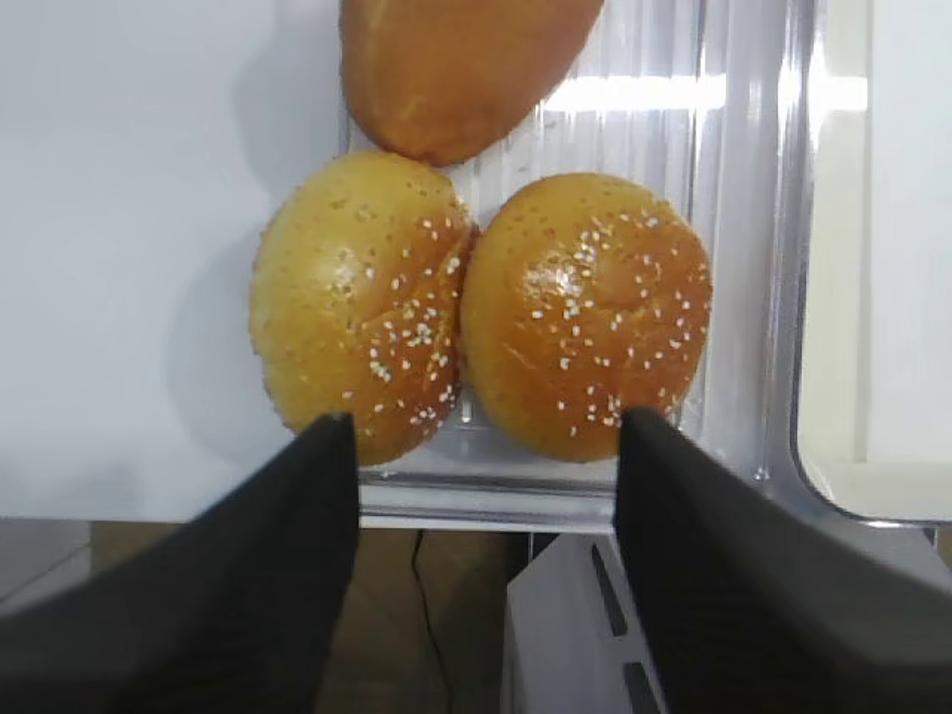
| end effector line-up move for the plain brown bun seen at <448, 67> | 8mm left / 62mm up |
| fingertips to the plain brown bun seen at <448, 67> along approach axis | 114mm |
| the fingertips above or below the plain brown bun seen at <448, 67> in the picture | below |
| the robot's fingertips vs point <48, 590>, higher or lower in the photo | higher |
